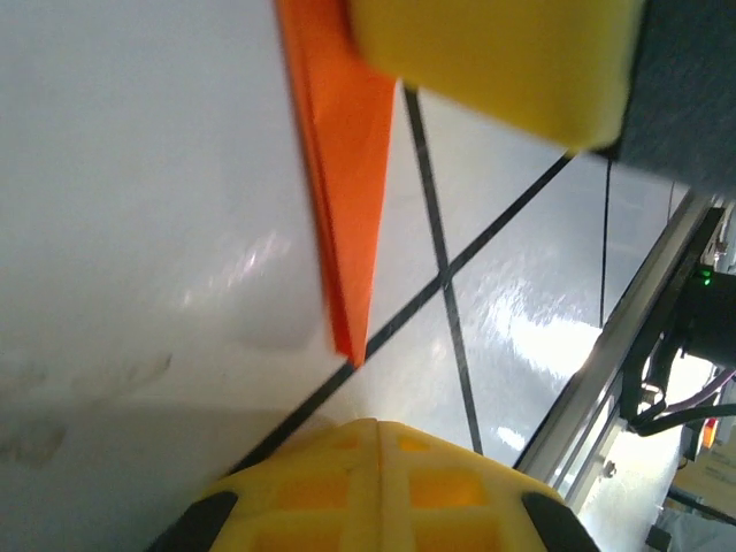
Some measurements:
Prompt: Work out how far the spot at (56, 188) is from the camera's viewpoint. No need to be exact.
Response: about 0.05 meters

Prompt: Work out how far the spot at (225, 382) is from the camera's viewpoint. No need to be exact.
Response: about 0.07 meters

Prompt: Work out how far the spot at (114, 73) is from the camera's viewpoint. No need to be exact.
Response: about 0.05 meters

